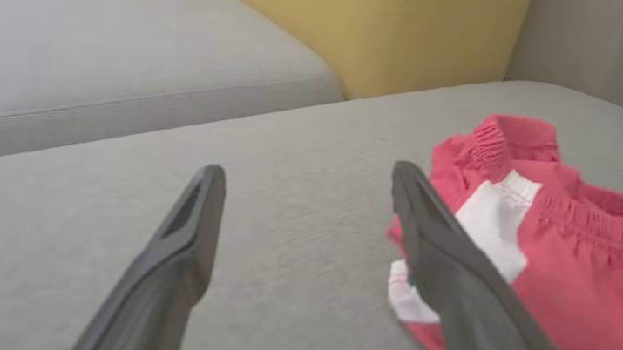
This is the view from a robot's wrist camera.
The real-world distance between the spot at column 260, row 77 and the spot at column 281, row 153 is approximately 11.8 in.
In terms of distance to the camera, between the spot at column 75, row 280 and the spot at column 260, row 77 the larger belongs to the spot at column 260, row 77.
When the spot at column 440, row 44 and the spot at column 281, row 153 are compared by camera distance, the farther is the spot at column 440, row 44.
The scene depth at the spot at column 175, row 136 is 14.8 in.
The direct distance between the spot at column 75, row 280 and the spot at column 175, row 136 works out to 6.4 in.
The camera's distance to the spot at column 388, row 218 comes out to 12.1 in.
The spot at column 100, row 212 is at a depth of 11.3 in.
